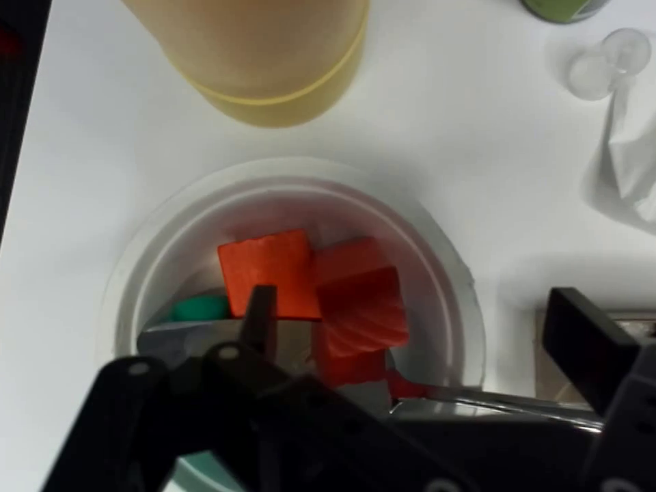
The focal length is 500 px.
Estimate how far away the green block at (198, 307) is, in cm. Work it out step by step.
Actual size: about 2.6 cm
Opposite edges: (171, 308), (228, 306)
Size in pixels = sqrt((228 - 171)^2 + (308 - 306)^2) = 57 px
Depth = focal length * actual size / size in pixels = 500 * 2.6 / 57 = 22.8 cm
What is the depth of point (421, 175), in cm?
25.6
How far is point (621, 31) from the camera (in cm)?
24.5
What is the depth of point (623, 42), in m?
0.244
